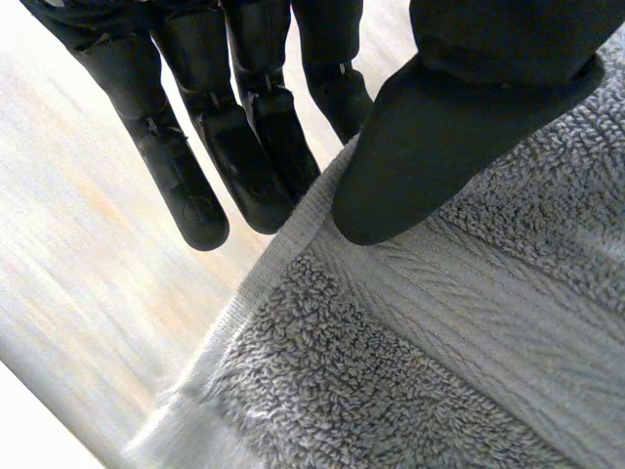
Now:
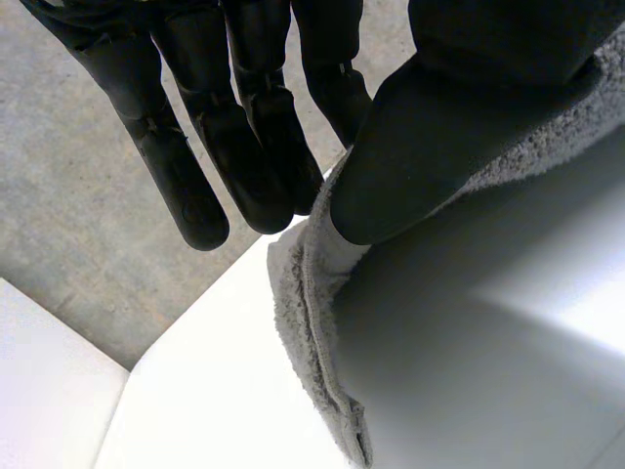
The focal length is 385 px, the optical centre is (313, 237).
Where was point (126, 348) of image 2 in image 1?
out of view
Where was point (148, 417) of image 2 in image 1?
out of view
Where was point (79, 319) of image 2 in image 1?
out of view
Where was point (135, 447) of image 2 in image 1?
out of view
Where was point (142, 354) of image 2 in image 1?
out of view
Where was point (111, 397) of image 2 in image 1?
out of view
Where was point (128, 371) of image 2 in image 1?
out of view
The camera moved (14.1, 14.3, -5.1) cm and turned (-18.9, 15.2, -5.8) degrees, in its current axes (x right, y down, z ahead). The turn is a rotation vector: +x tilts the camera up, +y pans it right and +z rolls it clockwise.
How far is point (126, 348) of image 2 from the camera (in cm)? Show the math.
Match in image 1: out of view, so can't triangulate
Estimated depth: about 58.8 cm
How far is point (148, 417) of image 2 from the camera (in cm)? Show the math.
Match in image 1: out of view, so can't triangulate
Estimated depth: about 38.0 cm
